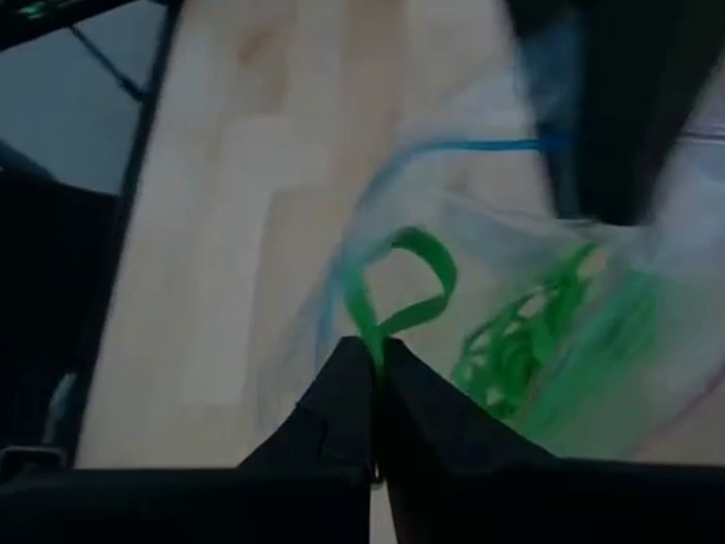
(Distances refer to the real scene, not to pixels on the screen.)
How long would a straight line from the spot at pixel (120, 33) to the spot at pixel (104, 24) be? 1.3 in
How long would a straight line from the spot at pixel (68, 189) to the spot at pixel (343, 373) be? 16.3 in
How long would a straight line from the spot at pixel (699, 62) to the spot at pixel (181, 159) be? 13.8 in
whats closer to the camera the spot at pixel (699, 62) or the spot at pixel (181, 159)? The spot at pixel (699, 62)
